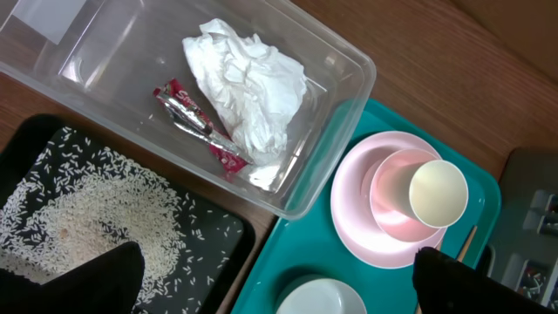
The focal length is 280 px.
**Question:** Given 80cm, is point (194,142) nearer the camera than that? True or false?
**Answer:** true

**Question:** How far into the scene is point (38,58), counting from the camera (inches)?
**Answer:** approximately 11.7in

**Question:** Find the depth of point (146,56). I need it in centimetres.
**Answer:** approximately 33.6cm

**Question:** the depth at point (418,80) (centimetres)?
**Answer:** approximately 41.9cm

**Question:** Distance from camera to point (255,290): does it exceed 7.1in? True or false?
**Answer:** true

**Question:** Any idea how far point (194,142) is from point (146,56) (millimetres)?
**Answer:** approximately 118mm

